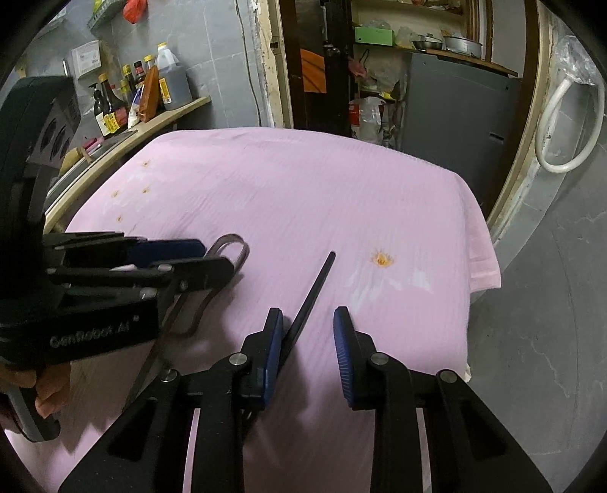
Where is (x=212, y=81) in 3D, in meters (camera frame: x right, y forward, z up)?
(-0.282, 0.518, 0.530)

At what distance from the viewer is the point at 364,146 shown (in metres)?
0.221

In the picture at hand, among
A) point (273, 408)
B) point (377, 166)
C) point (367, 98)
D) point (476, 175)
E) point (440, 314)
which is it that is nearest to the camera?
point (273, 408)

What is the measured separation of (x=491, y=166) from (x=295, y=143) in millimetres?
924

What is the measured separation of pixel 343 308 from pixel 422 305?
48 millimetres

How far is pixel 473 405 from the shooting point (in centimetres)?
4.9

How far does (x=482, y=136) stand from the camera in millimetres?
609

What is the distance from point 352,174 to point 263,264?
0.114 m

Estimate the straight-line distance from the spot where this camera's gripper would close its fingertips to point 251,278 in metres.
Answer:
0.044

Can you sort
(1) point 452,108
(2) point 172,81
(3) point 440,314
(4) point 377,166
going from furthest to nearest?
(1) point 452,108 > (2) point 172,81 > (4) point 377,166 > (3) point 440,314

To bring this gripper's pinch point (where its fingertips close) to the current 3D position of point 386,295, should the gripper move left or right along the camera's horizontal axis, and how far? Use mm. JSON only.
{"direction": "right", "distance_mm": 45}

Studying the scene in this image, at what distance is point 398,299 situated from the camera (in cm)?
12.6

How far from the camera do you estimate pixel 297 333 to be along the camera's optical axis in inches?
4.67

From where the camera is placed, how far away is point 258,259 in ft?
0.496

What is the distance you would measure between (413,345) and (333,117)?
1.403 m

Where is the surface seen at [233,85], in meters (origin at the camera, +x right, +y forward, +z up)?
(-0.209, 0.519, 0.494)

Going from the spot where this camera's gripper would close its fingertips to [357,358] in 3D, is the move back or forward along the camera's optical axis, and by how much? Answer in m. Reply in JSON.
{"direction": "back", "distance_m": 0.047}

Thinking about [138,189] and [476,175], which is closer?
[138,189]

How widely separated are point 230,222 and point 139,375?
0.131m

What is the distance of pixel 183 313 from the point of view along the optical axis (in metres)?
0.130

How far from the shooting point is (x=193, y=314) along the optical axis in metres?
0.129

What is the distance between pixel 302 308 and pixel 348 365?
0.173 ft

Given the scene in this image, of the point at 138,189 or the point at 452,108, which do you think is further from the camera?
the point at 452,108

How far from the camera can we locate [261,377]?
68 millimetres

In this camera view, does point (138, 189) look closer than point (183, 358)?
No

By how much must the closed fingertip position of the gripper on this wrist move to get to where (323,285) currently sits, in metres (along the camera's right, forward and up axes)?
(0.009, 0.007, 0.019)

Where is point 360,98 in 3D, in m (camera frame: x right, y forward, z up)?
(0.344, 1.203, 0.994)
